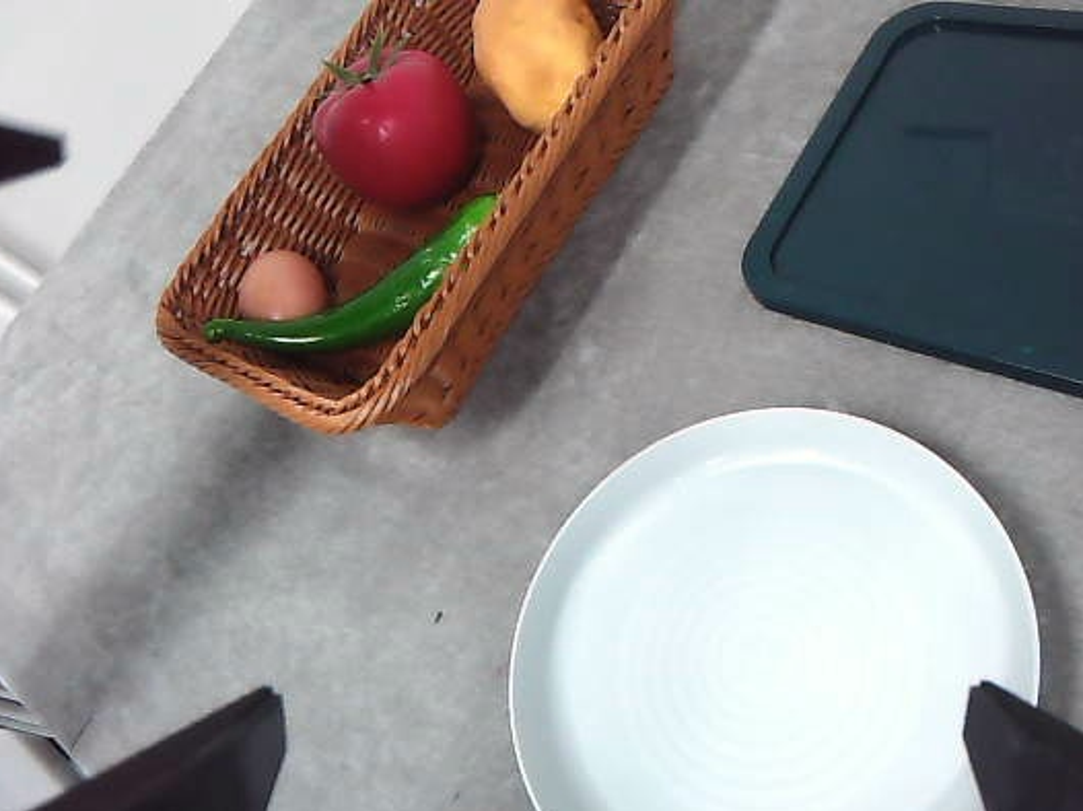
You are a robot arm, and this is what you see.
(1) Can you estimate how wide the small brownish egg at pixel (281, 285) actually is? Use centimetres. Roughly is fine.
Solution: 4 cm
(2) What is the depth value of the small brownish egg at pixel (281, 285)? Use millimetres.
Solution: 477 mm
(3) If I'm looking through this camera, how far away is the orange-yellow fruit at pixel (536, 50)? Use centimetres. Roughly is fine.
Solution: 43 cm
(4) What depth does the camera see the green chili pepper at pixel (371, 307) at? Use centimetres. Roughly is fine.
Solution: 45 cm
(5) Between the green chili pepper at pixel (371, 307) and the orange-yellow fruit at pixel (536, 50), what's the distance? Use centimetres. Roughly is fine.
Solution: 14 cm
